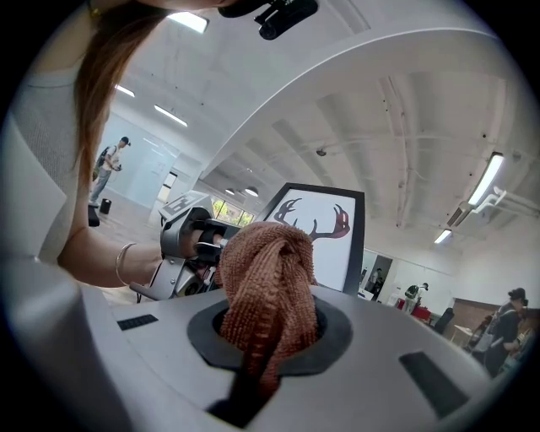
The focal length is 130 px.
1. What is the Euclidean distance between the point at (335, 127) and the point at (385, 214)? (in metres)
3.965 metres
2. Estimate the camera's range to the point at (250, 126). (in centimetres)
158.4 centimetres
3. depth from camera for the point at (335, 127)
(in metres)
2.351 metres
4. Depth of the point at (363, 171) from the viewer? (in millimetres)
3054 millimetres
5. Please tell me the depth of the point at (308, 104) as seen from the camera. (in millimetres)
868 millimetres
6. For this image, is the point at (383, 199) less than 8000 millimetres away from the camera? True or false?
True
